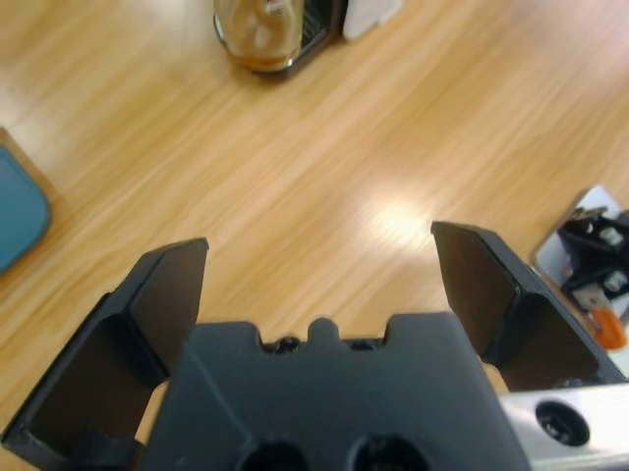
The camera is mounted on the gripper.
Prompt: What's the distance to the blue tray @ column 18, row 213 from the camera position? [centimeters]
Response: Approximately 24.3 cm.

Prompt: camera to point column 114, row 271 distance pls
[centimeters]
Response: Approximately 24.9 cm.

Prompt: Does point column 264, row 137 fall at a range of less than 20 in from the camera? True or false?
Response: True.

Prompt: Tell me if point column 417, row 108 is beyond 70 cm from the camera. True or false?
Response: False.

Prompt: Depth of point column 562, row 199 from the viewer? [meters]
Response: Approximately 0.296 m.

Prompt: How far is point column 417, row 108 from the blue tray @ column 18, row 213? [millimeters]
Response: Approximately 372 mm.

